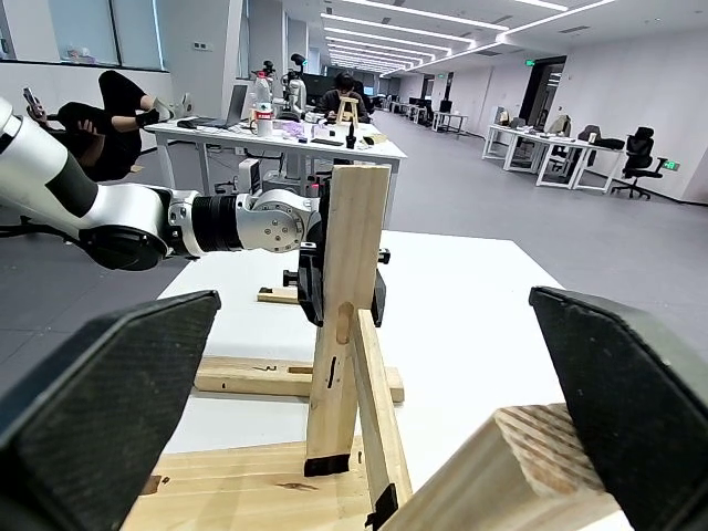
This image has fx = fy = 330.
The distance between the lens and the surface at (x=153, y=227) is 308mm.
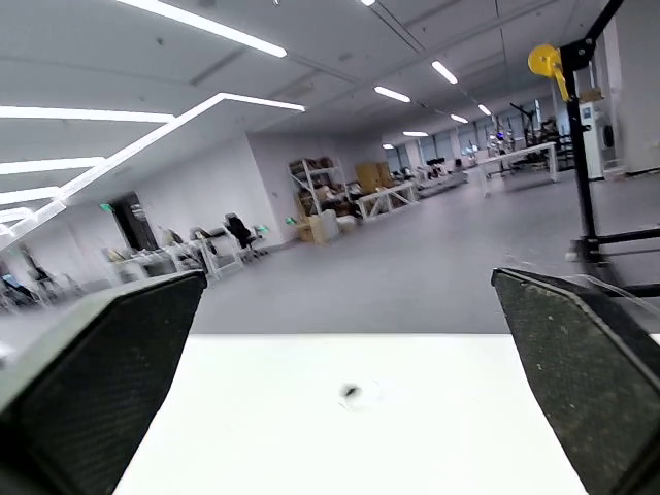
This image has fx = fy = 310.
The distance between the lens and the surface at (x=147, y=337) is 71mm.
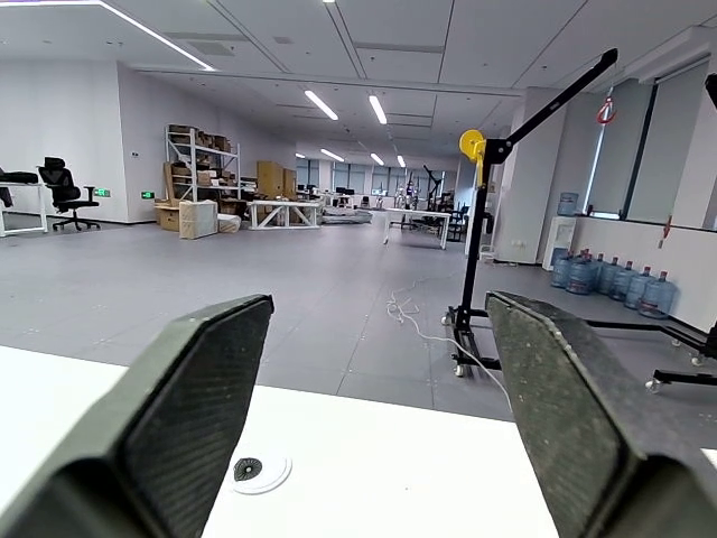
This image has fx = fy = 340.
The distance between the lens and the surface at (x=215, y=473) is 72mm.
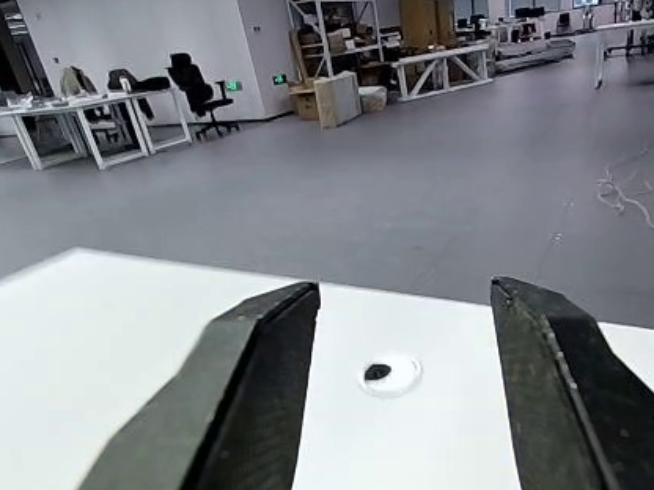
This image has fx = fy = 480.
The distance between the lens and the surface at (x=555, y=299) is 75mm.
